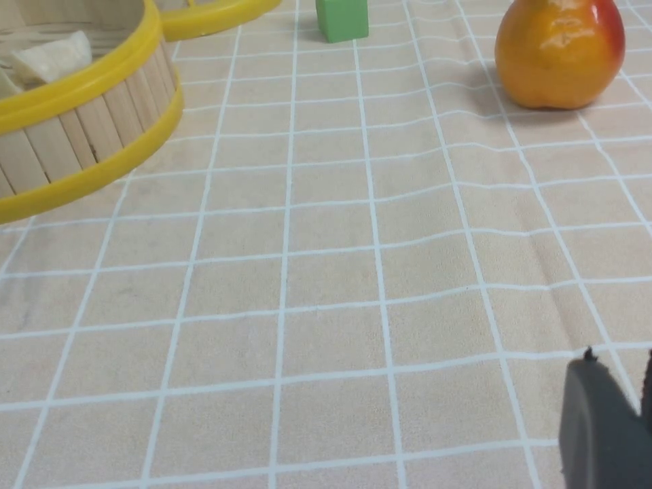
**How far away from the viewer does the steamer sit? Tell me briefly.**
13.8 inches.

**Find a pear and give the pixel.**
column 557, row 50

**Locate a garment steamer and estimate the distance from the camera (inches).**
This image doesn't seem to have a garment steamer in it.

